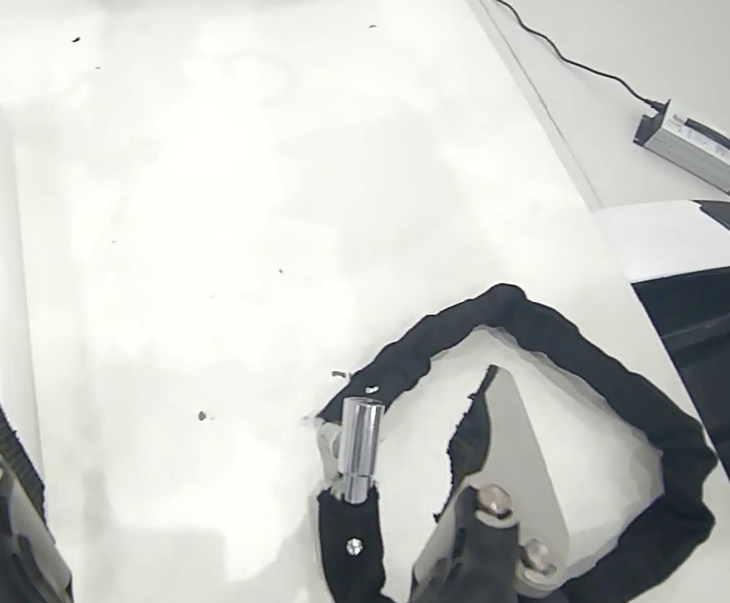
pixel (412, 513)-to-pixel (182, 177) depth gap ... 7 cm
pixel (552, 128) camera depth ... 143 cm
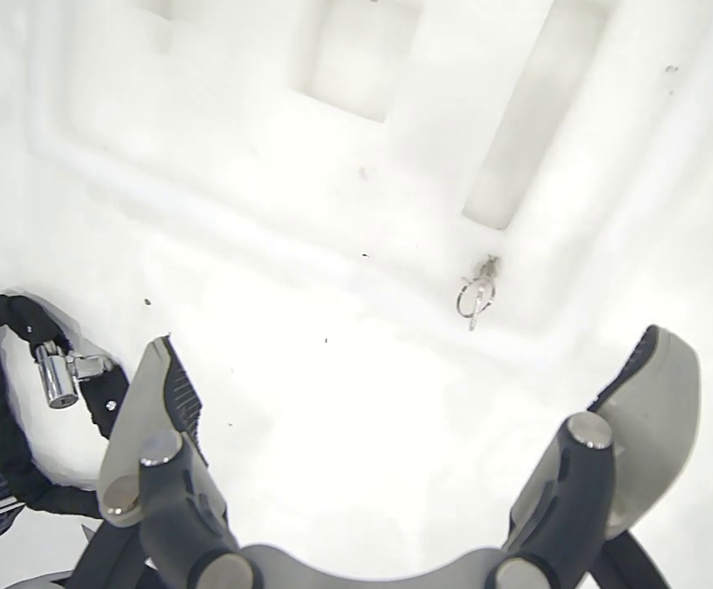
pixel (121, 441)-to-pixel (504, 445) depth gap ... 15 cm
pixel (97, 367) camera depth ... 30 cm
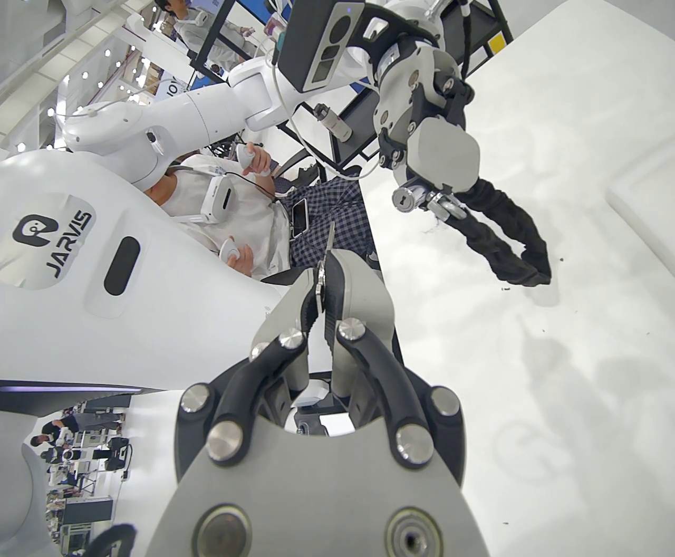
pixel (346, 215)-to-pixel (133, 57) depth gap ... 291 cm
pixel (388, 237) camera depth ... 60 cm
